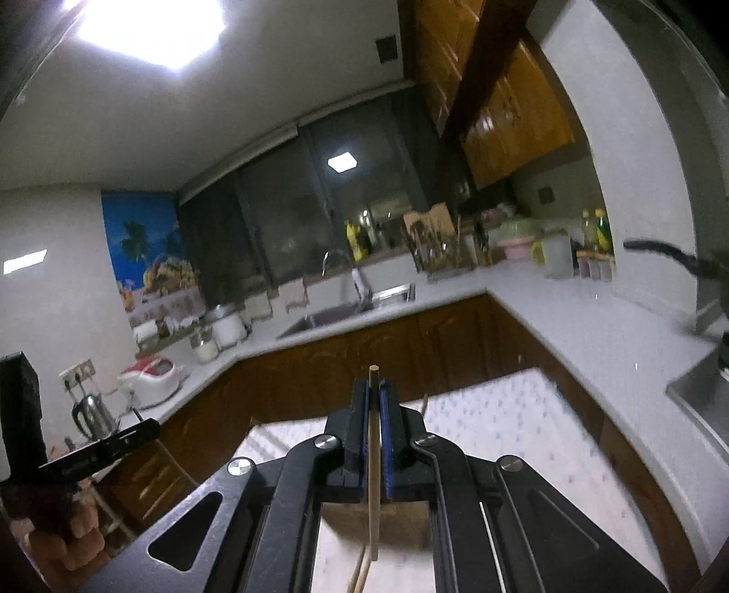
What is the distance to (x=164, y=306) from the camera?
1.716 meters

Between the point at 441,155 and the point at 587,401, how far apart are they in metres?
1.815

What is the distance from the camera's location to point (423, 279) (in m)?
1.718

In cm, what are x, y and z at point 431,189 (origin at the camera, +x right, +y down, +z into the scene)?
(41.9, -84.8, 175.8)

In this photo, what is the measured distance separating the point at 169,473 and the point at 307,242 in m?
1.730

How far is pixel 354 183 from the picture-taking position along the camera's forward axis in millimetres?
1847

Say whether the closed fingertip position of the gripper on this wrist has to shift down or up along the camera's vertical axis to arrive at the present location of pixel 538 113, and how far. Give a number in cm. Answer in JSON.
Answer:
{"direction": "up", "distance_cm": 66.0}

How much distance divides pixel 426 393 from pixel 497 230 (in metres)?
1.030

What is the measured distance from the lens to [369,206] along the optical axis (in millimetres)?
1865

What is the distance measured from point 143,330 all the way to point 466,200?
7.589ft

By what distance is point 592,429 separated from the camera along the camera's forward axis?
1.208 ft

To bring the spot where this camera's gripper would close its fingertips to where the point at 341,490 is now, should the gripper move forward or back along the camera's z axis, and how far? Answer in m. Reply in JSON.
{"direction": "back", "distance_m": 0.069}

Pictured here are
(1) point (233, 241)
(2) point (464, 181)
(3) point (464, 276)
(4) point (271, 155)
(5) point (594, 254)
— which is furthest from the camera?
(1) point (233, 241)

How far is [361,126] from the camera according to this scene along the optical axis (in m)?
1.720

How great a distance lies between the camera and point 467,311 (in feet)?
4.080

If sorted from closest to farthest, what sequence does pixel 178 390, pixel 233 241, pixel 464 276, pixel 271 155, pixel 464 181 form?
pixel 178 390 → pixel 464 276 → pixel 464 181 → pixel 271 155 → pixel 233 241

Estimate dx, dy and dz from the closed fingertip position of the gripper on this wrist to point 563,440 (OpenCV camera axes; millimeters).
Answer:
(307, 166, 207)

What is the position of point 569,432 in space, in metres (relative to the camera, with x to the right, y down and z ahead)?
(0.325, 0.193, 0.344)

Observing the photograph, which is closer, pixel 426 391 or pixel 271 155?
pixel 426 391

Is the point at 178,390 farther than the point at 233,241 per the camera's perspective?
No

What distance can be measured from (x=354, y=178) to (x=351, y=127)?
41.5 centimetres

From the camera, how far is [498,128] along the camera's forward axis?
3.031 feet

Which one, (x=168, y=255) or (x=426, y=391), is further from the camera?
(x=168, y=255)

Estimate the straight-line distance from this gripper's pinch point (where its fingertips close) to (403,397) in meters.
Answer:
1.353

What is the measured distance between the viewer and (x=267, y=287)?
2132 millimetres

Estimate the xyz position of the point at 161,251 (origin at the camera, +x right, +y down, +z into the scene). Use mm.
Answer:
(-1682, -501, 1764)

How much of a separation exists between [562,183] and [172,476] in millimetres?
2211
